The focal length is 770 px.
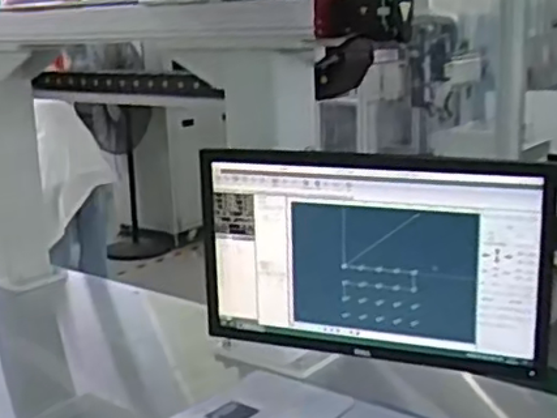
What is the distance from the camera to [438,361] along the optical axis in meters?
0.980

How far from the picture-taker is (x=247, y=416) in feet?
4.022

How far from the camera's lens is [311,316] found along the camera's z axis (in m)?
1.036

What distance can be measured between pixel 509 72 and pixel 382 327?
64.95 inches

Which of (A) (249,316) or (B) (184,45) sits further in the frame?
(B) (184,45)

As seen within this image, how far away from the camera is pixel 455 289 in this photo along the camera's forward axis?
95.5 cm

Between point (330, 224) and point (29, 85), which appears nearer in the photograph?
point (330, 224)

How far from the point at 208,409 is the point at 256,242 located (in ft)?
1.134

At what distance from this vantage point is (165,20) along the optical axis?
4.512 ft

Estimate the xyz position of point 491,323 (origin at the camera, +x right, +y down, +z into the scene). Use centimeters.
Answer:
(26.2, 14.1, 95.0)

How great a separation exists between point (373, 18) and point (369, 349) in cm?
48.0

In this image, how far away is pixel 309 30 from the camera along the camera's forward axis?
1.130 metres

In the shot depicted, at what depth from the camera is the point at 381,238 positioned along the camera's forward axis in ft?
3.203

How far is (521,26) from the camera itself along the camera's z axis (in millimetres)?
2407

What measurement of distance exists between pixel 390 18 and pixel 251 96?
285 millimetres

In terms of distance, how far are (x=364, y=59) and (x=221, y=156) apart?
0.426 meters

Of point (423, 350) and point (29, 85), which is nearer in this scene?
point (423, 350)

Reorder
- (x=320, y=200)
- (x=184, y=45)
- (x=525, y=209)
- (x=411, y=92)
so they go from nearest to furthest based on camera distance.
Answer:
(x=525, y=209), (x=320, y=200), (x=184, y=45), (x=411, y=92)

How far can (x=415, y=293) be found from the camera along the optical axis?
38.39 inches

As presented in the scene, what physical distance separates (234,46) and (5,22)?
0.672 metres

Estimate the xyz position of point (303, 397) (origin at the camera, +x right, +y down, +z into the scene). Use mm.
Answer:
(40, 300, 1230)

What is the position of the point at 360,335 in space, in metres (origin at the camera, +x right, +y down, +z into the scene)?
(0.108, 0.166, 1.015)

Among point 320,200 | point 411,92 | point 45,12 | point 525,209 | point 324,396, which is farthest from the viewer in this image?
point 411,92
